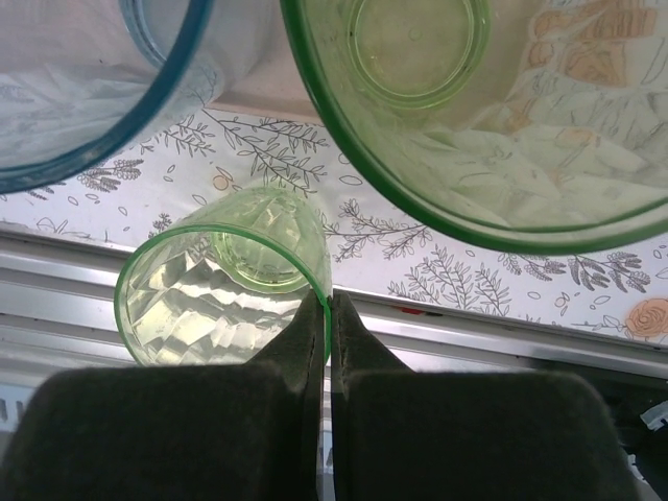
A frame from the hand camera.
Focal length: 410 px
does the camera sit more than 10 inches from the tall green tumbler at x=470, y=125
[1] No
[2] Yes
1
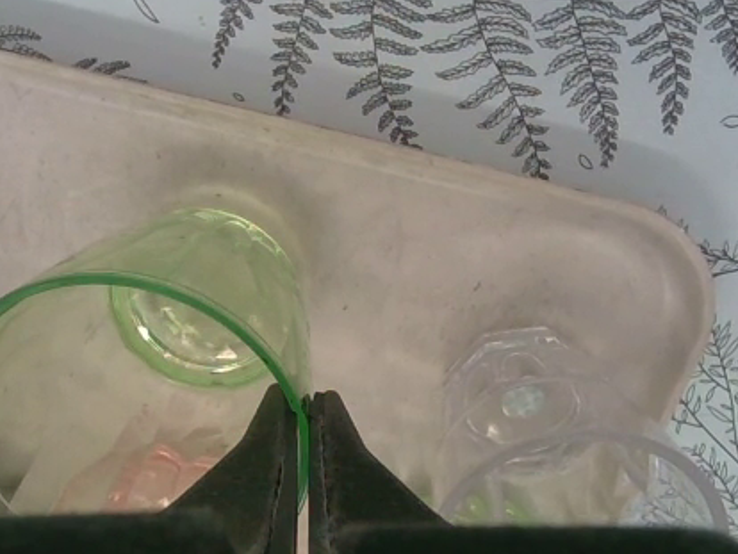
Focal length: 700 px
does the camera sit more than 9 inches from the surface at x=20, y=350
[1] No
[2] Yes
1
